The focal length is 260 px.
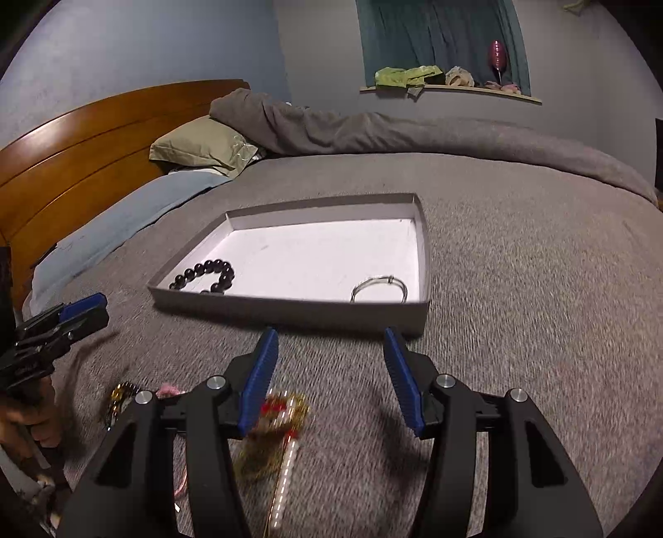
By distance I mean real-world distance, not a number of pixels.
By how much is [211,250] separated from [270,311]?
0.704 ft

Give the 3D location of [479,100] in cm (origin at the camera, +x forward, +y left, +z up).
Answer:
(150.7, -127.8, 145.1)

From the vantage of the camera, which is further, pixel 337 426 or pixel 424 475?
pixel 337 426

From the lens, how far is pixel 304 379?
158 millimetres

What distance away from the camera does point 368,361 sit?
164mm

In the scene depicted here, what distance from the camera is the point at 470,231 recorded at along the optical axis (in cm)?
28.0

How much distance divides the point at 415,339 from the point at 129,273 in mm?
451

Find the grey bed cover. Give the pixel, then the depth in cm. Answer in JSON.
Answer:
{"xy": [519, 289], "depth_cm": 18.0}

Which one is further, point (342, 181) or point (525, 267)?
point (342, 181)

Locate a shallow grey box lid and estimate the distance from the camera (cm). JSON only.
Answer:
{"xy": [291, 307], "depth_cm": 18.3}

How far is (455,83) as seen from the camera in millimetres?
1561

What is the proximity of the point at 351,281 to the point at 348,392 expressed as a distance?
0.115 metres

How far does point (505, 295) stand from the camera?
0.587ft

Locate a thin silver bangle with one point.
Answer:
(379, 287)

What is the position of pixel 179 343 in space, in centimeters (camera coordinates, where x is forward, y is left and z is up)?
(19.9, 13.7, -6.6)

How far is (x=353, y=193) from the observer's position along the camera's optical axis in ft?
1.535

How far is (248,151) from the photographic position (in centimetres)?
92.7

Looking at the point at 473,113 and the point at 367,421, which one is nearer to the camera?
the point at 367,421

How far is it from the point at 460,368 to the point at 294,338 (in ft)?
0.401

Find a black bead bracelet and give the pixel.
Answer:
(204, 275)

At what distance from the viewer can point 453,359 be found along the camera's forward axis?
14.8cm
